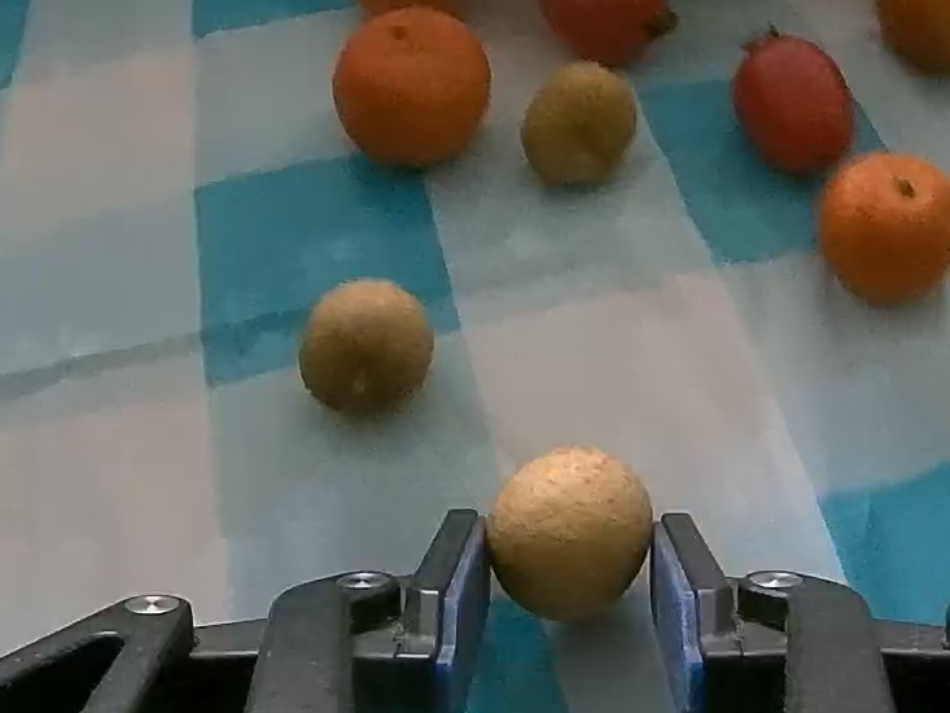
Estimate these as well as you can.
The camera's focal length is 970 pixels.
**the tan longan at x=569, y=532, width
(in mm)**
approx. 24 millimeters

